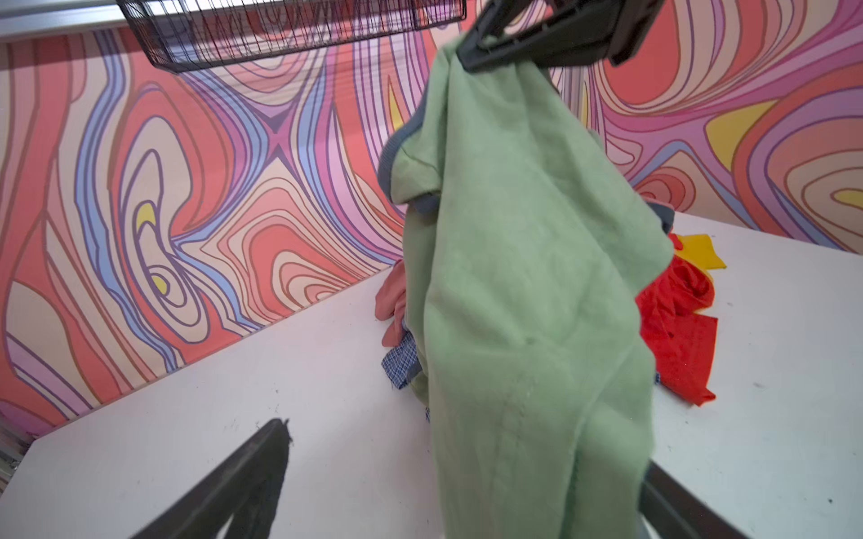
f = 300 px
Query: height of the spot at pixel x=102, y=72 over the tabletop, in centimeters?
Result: 40 cm
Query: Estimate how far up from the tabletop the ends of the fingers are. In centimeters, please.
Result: 23 cm
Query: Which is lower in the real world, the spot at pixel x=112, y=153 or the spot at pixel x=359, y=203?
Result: The spot at pixel x=359, y=203
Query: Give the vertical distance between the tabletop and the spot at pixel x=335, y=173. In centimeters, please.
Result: 20 cm
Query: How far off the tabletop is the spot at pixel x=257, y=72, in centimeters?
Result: 37 cm
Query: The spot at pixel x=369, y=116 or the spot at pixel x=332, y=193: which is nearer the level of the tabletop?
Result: The spot at pixel x=332, y=193
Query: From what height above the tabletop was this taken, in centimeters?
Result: 32 cm
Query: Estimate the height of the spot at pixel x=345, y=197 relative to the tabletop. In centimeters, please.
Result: 15 cm
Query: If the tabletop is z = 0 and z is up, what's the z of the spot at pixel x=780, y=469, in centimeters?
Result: 0 cm
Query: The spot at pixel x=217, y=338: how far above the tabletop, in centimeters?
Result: 0 cm
